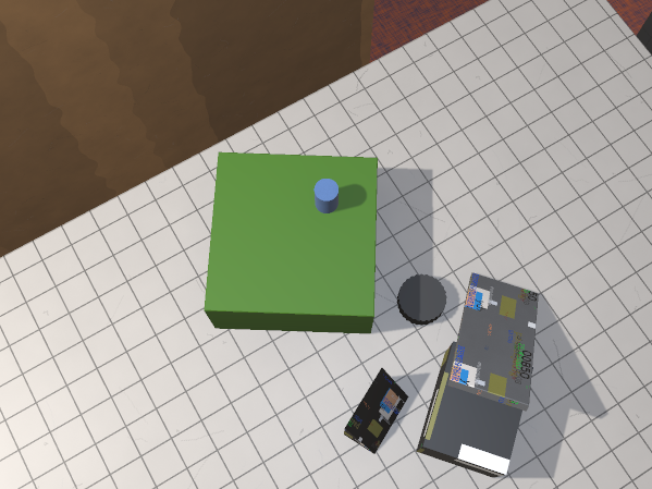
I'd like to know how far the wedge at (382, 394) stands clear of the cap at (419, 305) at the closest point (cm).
Around 4.9 cm

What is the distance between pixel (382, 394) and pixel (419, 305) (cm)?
Around 7.6 cm

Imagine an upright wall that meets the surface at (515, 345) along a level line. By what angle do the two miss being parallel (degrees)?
Around 53 deg

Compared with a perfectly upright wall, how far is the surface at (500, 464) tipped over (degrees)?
Around 89 deg

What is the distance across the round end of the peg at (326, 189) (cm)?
Around 1.7 cm

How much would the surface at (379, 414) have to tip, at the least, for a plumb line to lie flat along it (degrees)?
Around 29 deg

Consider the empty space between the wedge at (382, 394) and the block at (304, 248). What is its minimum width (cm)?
Around 3.4 cm

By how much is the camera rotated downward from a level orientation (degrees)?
Around 72 deg

